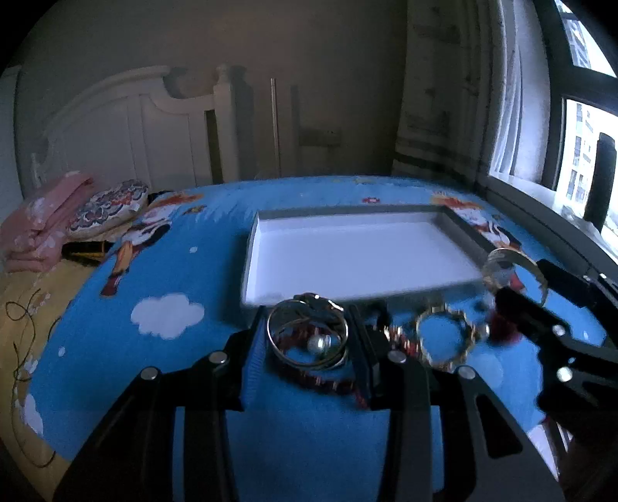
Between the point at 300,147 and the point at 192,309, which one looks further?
the point at 300,147

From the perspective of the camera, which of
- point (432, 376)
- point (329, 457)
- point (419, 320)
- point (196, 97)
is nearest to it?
point (432, 376)

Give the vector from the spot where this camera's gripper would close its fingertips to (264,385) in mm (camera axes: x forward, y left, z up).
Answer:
(17, 31, -57)

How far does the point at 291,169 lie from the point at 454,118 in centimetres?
68.6

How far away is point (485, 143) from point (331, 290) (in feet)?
1.897

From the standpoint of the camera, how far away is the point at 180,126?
791 mm

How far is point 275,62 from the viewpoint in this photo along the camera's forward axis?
727 mm

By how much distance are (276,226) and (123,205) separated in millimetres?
620

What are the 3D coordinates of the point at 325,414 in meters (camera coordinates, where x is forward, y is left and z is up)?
(0.129, -0.011, -0.104)

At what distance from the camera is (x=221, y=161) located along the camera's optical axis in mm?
895

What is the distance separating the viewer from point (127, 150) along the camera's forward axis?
79.2cm

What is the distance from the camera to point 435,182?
0.576m

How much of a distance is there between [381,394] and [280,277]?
0.190m

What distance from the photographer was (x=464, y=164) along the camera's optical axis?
55.4 cm

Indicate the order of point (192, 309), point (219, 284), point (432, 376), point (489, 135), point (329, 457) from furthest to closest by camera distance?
point (489, 135) → point (219, 284) → point (192, 309) → point (329, 457) → point (432, 376)

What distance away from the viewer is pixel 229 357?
0.237 ft

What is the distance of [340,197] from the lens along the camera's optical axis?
438mm

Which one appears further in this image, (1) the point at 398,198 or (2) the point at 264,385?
(1) the point at 398,198

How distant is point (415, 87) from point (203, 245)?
31.76 inches

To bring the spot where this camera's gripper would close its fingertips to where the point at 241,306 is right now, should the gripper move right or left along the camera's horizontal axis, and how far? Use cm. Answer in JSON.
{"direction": "left", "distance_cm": 5.0}

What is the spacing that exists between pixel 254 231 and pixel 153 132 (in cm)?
94.1

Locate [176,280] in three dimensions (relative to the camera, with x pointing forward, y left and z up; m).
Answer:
(0.245, 0.153, -0.030)

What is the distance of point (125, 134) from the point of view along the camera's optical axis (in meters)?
0.748

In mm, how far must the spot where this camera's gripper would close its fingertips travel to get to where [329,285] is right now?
106

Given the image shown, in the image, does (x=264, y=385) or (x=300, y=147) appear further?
(x=300, y=147)

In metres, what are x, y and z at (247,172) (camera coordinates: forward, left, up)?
(0.960, 0.261, 0.352)

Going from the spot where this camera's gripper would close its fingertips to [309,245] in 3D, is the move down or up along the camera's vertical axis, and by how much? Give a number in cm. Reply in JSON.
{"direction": "up", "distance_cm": 4.6}
